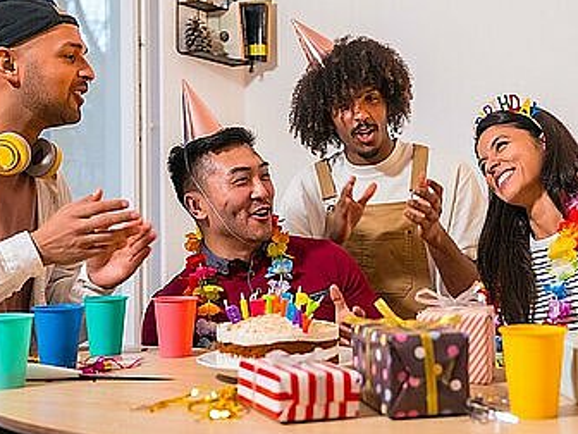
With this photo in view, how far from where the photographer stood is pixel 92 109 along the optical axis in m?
4.09

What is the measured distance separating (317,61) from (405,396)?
230cm

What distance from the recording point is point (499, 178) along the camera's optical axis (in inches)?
97.9

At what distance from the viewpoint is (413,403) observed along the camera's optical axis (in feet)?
4.62

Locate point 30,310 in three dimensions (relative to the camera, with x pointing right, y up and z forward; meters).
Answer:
(-0.55, -0.20, 2.36)

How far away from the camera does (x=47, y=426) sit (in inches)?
55.5

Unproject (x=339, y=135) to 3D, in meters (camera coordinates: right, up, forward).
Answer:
(0.16, 0.25, 3.33)

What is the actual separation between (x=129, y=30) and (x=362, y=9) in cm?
94

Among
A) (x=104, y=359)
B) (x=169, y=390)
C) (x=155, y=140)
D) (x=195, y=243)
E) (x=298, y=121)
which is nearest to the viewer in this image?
(x=169, y=390)

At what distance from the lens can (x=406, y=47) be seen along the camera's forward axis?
412cm

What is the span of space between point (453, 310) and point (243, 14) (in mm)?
2841

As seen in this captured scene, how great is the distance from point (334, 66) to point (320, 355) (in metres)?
1.88

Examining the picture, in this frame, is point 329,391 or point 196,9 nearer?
point 329,391

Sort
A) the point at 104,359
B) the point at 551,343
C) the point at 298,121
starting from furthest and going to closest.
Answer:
the point at 298,121, the point at 104,359, the point at 551,343

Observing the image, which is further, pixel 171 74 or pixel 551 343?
pixel 171 74

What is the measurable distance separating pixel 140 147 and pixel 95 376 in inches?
84.6

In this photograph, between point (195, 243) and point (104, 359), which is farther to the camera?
point (195, 243)

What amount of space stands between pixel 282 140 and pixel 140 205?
733 millimetres

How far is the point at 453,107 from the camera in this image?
4.03 metres

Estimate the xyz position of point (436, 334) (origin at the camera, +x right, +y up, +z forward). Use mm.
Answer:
(193, -155, 1413)

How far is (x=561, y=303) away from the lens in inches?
93.2

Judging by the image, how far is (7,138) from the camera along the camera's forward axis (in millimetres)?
2312

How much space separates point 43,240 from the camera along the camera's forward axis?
1.98 m
